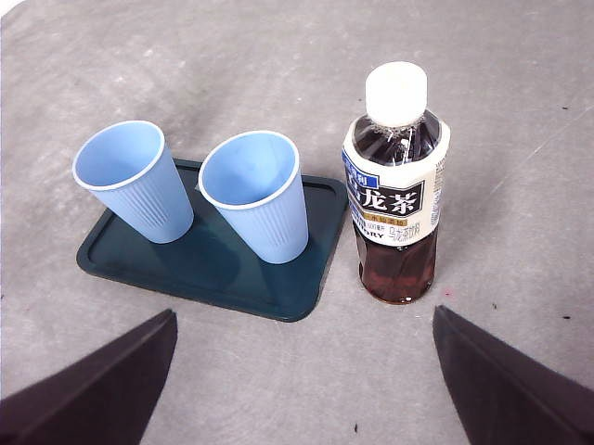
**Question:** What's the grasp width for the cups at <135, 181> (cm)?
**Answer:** Maybe 7.9 cm.

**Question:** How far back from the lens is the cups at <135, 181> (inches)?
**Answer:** About 13.9 in.

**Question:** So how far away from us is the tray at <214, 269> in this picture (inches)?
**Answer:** 16.1 in or so.

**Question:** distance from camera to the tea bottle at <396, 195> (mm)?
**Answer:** Around 238 mm.

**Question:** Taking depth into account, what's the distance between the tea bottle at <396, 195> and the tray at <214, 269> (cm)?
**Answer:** Looks like 23.1 cm.

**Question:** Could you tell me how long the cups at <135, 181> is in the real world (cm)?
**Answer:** It comes to about 12.1 cm.

